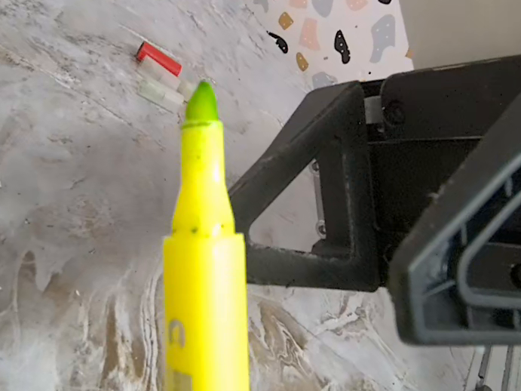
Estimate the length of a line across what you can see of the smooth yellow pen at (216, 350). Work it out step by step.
Real span ~ 1.4 cm
Opposite edges: (165, 352), (248, 350)
Span in pixels = sqrt((248 - 165)**2 + (352 - 350)**2) = 83 px
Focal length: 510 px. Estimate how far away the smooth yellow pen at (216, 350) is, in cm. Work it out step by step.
Distance from the camera = focal length * real span / span in pixels = 510 * 1.4 / 83 = 8.6 cm
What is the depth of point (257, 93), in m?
0.553
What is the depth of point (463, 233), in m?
0.095
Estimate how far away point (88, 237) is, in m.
0.293
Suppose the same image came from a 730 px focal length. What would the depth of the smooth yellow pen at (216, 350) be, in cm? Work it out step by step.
Distance from the camera = focal length * real span / span in pixels = 730 * 1.4 / 83 = 12.3 cm
